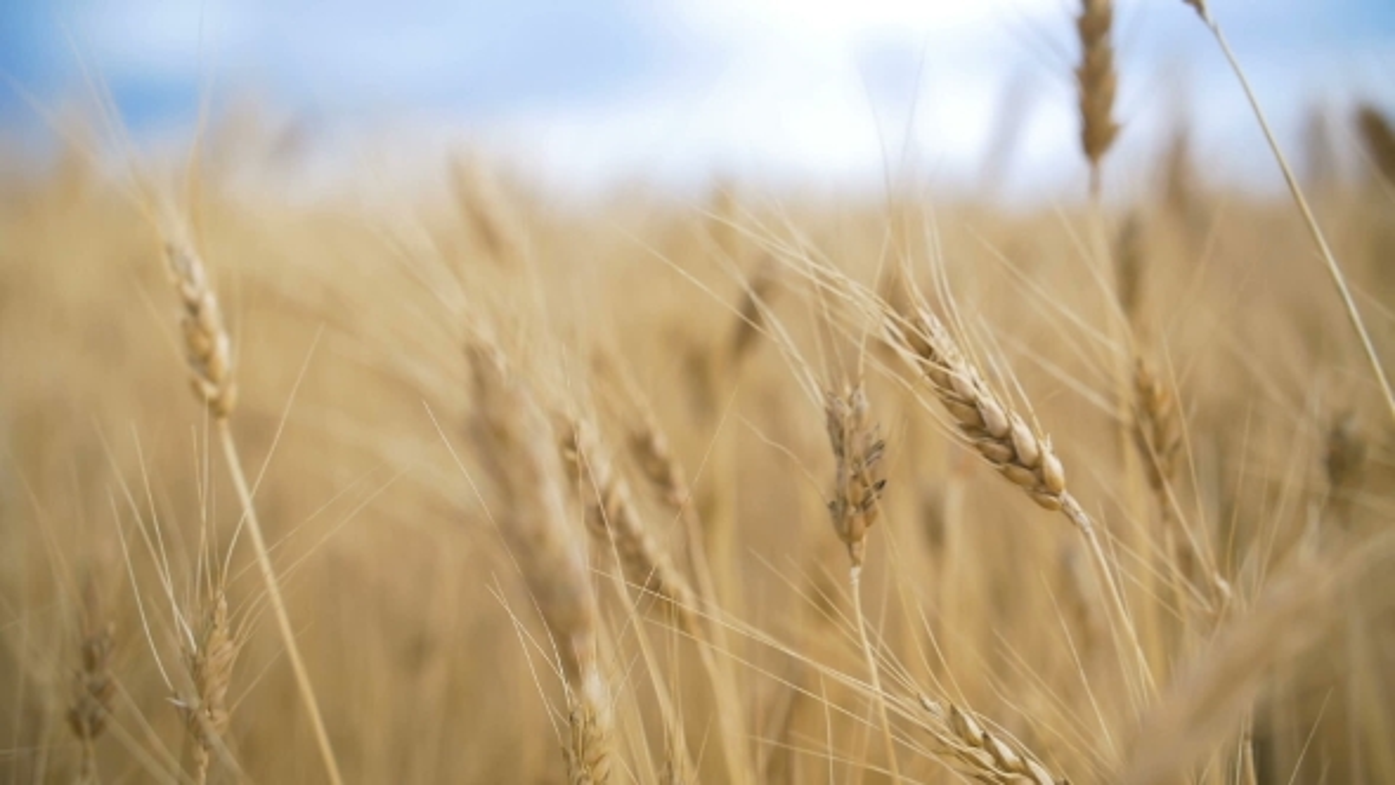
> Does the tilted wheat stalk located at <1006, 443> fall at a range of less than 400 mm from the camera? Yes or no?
yes
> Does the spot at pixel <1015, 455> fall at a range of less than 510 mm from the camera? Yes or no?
yes
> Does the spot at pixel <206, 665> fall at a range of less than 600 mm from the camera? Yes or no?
yes
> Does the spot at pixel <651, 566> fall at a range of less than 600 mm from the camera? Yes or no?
yes
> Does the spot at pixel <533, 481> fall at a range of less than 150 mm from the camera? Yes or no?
no
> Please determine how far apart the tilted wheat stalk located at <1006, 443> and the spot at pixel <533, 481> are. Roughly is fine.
14 cm
